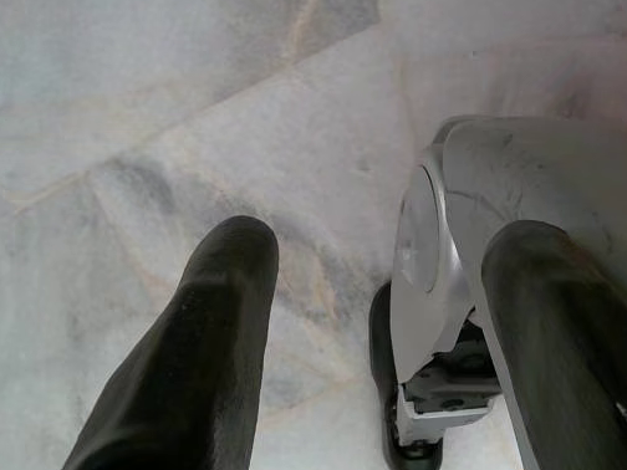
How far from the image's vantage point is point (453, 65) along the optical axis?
53.6cm

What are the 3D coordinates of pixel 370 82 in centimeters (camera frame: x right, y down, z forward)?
(6.2, -16.5, 54.5)

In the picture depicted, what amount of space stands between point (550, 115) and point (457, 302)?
37.4cm

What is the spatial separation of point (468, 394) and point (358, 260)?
0.239 m

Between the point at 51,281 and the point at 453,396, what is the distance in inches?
18.12

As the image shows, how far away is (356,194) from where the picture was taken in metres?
0.550

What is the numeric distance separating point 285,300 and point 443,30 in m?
0.341

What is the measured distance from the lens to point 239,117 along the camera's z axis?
0.561m

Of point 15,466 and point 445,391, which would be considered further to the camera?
point 15,466

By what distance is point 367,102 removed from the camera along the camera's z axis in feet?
1.791

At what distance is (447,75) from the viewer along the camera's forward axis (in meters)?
0.536

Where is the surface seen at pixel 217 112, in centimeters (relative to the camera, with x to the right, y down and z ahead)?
(-10.5, -13.5, 56.4)

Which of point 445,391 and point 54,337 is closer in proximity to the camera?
point 445,391

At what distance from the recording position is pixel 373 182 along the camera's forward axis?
54.7cm

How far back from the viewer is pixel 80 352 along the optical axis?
577 mm

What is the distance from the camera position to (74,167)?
579 millimetres

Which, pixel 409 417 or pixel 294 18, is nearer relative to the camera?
pixel 409 417
